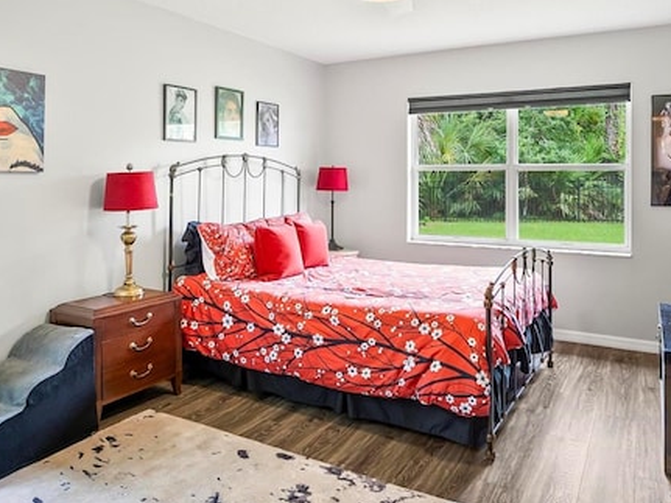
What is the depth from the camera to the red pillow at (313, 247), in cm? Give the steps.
Edges: (307, 220), (315, 267)
Actual span across the view ≈ 39.4 cm
Span in pixels = √((315 - 307)² + (267 - 220)²) = 48 px
Focal length ≈ 540 px
Depth = focal length · actual span / span in pixels = 540 · 39.4 / 48 = 443.2 cm
